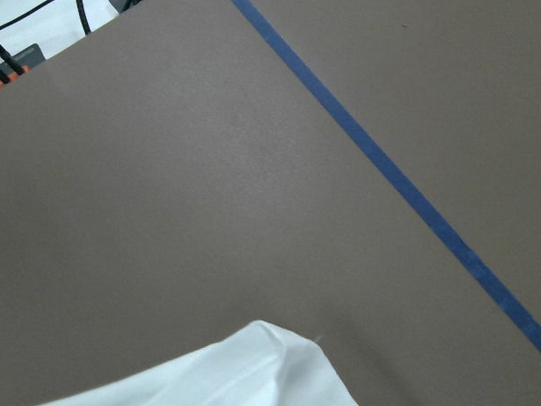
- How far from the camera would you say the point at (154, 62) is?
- Looks like 11.4 inches.
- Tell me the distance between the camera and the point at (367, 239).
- Roughly 9.5 inches from the viewpoint.
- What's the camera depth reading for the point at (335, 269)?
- About 9.3 inches from the camera.
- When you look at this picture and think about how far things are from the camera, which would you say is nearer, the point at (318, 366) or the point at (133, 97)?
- That would be the point at (318, 366).
